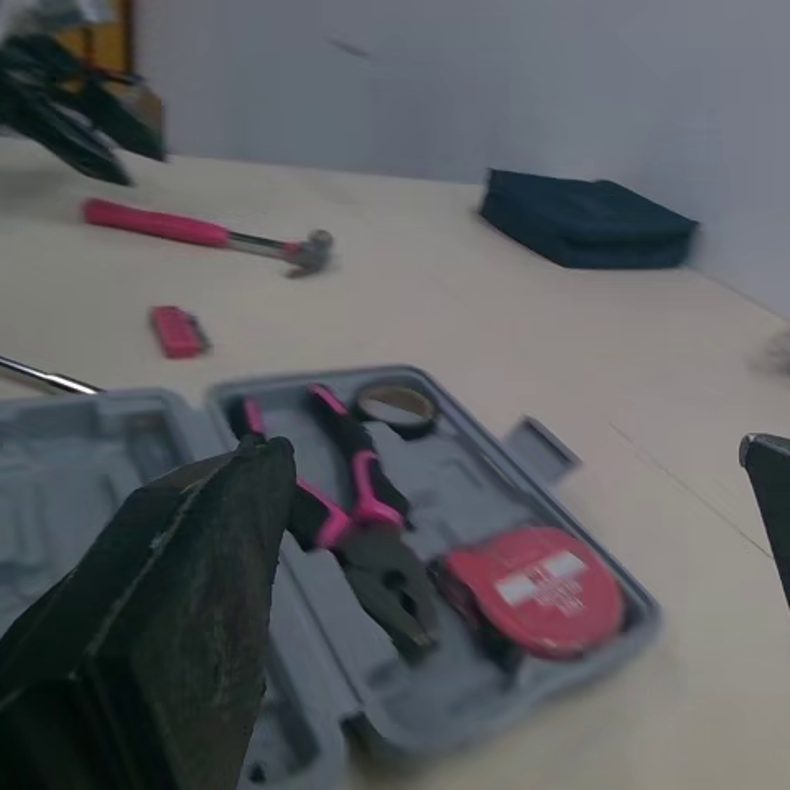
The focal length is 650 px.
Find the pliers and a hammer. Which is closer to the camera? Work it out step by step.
Pliers: pixel (384, 571), depth: about 22.9 cm
Hammer: pixel (306, 255), depth: about 50.0 cm
Depths: 22.9 < 50.0
Closer: pliers
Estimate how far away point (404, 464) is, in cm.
28.7
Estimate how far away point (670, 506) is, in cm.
32.7
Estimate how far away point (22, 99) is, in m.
0.42
